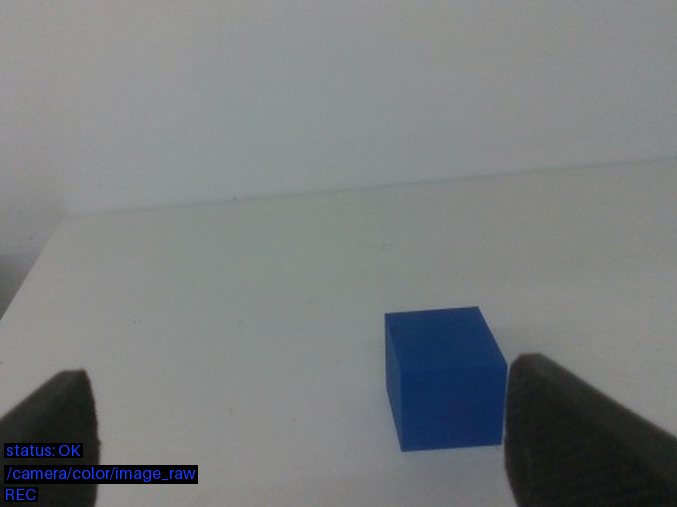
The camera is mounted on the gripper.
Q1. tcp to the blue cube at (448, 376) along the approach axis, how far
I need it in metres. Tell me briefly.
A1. 0.179 metres forward.

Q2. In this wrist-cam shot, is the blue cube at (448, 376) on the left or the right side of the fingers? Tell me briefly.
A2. Right, that's it.

